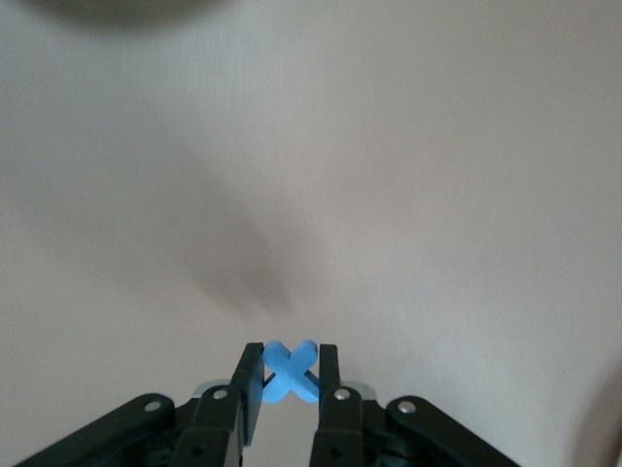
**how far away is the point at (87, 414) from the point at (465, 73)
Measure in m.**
It's about 0.281 metres.

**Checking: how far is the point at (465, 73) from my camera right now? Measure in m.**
Around 0.201 metres.

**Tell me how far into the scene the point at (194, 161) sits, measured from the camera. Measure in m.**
That's 0.198 metres.

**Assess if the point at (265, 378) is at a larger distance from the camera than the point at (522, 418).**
No

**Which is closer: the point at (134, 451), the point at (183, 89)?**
The point at (134, 451) is closer to the camera.

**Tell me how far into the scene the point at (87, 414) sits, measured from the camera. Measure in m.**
Maybe 0.210 metres.

